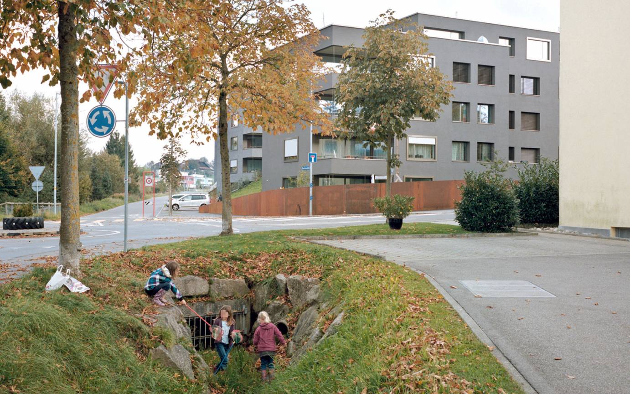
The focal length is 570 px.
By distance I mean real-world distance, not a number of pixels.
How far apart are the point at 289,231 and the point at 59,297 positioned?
10707 millimetres

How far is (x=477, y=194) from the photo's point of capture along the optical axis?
59.6 feet

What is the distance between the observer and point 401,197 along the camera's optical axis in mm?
18156

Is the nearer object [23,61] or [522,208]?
[23,61]

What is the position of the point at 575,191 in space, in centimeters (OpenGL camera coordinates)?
(842, 18, -1842)

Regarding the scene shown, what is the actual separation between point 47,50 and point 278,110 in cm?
786

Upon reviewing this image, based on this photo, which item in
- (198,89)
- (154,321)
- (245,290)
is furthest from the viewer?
(198,89)

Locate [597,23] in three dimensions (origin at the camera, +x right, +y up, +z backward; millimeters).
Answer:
(8705, 5361, -17594)

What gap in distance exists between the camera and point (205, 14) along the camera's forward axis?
428 inches

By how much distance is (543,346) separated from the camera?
560 centimetres

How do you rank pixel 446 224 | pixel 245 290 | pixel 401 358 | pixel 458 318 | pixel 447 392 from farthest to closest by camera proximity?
pixel 446 224, pixel 245 290, pixel 458 318, pixel 401 358, pixel 447 392

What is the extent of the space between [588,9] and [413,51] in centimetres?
574

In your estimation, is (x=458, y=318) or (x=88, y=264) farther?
(x=88, y=264)

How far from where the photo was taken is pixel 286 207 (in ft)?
134

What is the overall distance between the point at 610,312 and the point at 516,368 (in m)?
2.74

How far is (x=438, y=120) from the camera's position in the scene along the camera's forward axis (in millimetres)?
43594

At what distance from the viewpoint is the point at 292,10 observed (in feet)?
52.5

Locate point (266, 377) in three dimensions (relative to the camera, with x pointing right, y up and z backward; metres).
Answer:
(-0.74, -2.76, -8.73)

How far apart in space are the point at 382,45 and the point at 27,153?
1657 inches

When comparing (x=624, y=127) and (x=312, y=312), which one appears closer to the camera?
(x=312, y=312)

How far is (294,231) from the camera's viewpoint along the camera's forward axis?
57.0ft

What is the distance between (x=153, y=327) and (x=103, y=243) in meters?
10.2

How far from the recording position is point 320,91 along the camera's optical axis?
42.2 metres
